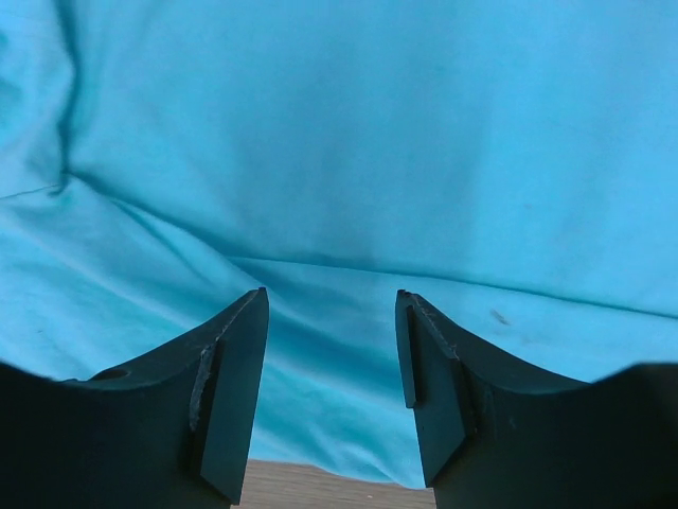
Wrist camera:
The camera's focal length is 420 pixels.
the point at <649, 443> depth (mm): 35
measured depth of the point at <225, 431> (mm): 97
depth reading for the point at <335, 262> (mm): 187
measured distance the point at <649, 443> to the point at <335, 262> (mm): 155
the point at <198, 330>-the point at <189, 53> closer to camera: point at <198, 330>
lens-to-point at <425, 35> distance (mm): 166
